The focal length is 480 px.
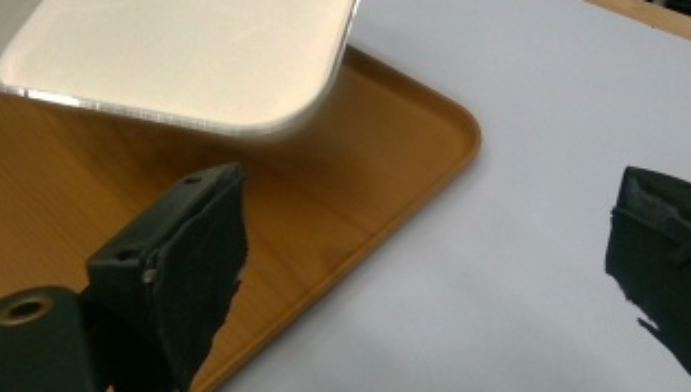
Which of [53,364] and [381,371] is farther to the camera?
[381,371]

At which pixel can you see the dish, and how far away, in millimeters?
(180, 7), 223 millimeters

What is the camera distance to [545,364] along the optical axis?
0.188m

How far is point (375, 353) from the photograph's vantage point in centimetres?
19.2

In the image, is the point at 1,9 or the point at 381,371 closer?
the point at 381,371

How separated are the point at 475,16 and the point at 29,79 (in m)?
0.312

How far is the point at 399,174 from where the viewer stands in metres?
0.254

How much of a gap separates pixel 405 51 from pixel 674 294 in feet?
0.965

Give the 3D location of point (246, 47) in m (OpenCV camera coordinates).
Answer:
(-0.043, -0.065, 0.209)

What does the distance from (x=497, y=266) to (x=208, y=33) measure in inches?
6.64

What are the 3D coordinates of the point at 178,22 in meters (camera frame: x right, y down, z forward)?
(-0.076, -0.079, 0.218)

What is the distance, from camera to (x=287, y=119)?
0.184m

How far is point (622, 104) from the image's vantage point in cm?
30.1

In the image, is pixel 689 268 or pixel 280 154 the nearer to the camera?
pixel 689 268

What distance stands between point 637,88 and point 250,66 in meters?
0.269

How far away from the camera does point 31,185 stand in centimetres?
24.9

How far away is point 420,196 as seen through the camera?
0.233 m

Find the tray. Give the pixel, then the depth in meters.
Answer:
[355,180], 0.251 meters

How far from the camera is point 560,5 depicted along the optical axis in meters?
0.395
